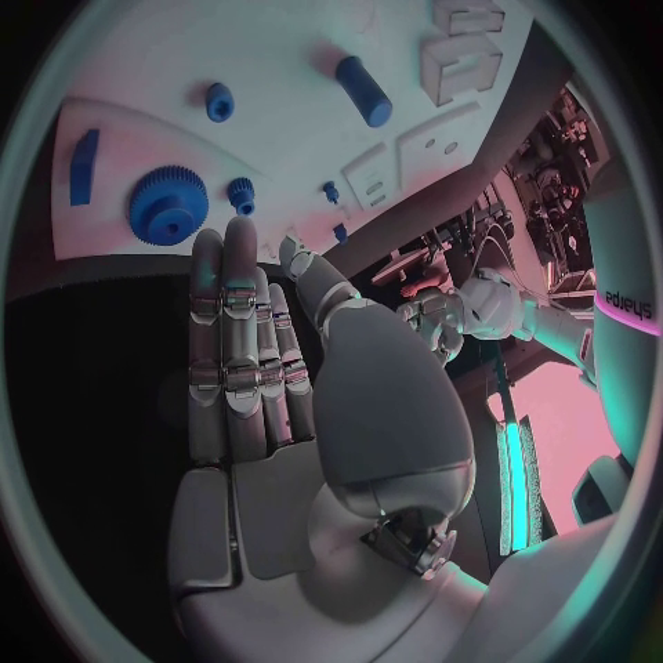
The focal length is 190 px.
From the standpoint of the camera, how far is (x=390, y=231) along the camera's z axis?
0.440 m

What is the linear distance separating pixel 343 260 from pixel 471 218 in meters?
0.648

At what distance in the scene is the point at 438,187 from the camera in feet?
0.988

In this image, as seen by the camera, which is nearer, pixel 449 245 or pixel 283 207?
pixel 283 207

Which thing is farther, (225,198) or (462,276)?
(462,276)

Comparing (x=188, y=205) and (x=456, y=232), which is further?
(x=456, y=232)

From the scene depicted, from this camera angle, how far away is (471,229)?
636 mm

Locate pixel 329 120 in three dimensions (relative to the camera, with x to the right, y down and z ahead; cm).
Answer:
(0.2, -13.3, 11.2)

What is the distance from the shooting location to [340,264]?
0.508 meters

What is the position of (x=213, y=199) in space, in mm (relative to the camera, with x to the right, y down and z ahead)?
(-97, -91, 129)

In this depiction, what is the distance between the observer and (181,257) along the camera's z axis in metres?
0.170

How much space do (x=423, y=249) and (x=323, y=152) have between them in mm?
1641

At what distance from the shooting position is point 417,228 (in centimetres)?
51.9

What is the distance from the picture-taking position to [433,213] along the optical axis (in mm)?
439

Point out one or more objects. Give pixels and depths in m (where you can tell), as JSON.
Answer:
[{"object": "small gear", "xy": [242, 192], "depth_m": 0.127}, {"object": "toothed large gear", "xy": [169, 202]}]

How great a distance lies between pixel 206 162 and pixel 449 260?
157.4cm

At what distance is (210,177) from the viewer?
108mm

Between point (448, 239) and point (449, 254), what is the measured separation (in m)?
0.095
